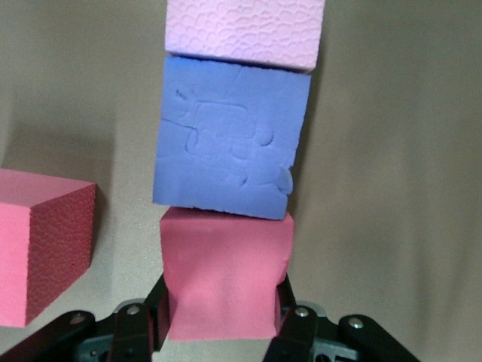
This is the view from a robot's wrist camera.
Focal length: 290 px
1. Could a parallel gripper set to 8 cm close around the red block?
yes
